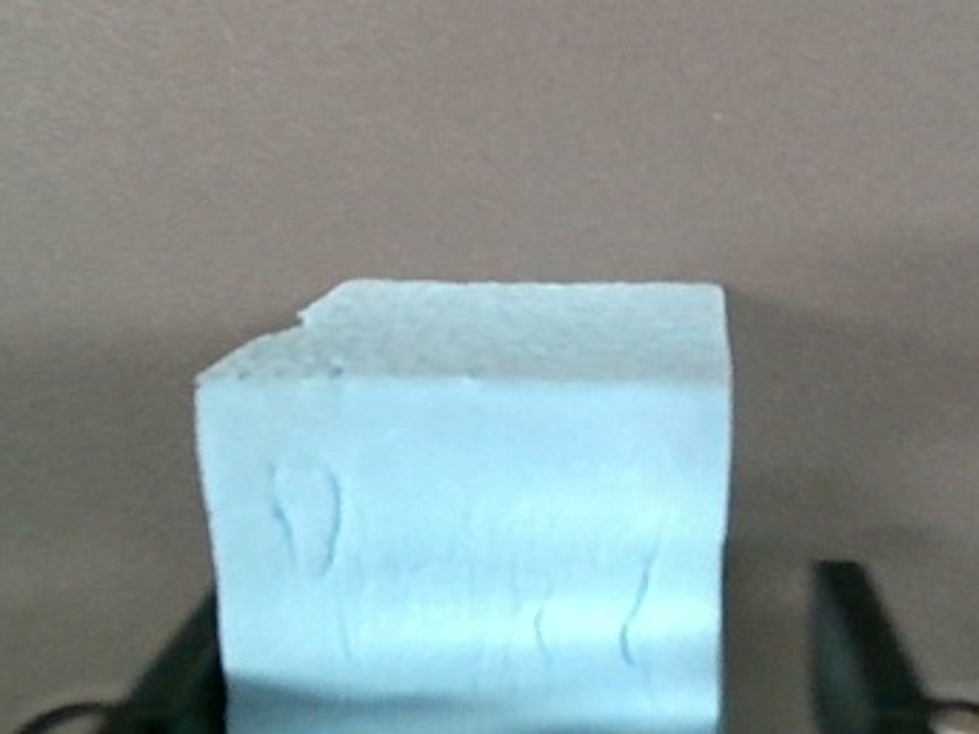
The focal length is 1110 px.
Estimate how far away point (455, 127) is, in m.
0.171
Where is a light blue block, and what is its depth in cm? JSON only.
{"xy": [466, 481], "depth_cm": 11.3}
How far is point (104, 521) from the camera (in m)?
0.182
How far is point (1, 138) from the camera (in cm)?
17.5
